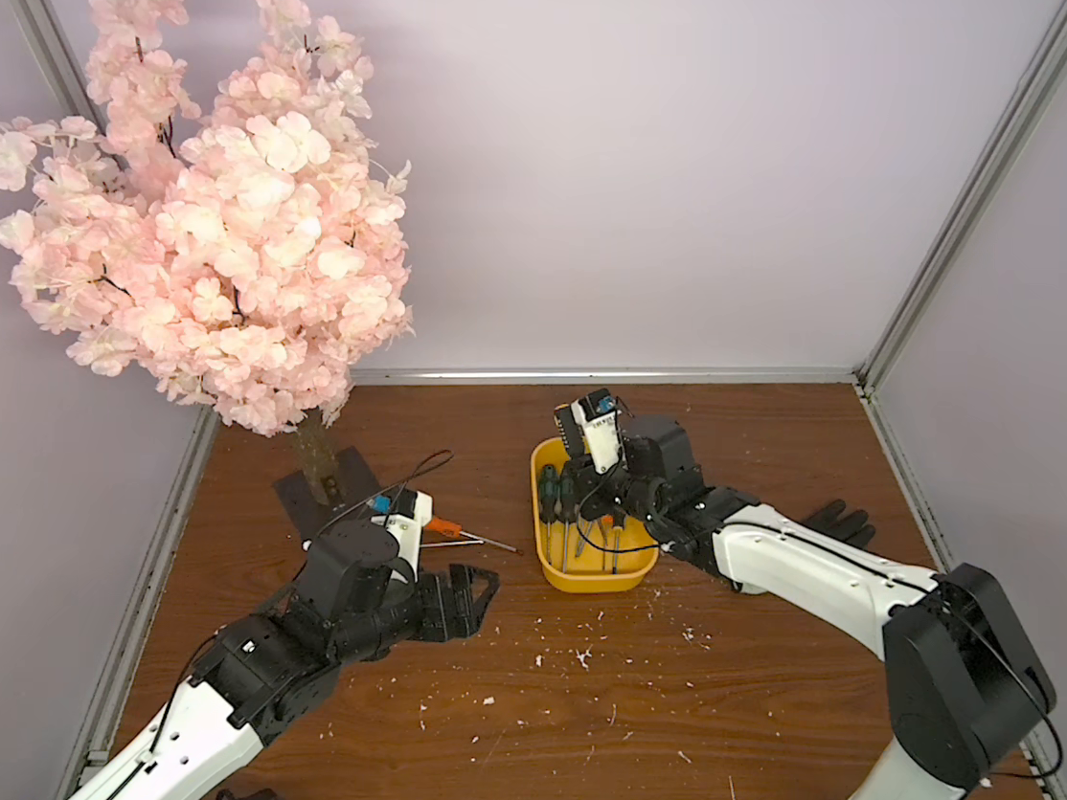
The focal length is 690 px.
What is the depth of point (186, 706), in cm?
48.4
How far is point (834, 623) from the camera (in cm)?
54.2
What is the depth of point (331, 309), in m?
0.70
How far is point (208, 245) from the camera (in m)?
0.58
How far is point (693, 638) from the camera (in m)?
0.93
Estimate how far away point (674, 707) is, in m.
0.87
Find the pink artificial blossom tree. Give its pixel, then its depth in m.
(238, 252), 0.591 m
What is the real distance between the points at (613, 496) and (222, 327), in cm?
43.8
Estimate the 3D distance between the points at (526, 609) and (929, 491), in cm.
69.5
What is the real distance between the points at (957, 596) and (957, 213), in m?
0.74
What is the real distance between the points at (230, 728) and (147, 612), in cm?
59.5
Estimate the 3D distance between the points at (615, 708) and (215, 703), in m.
0.53
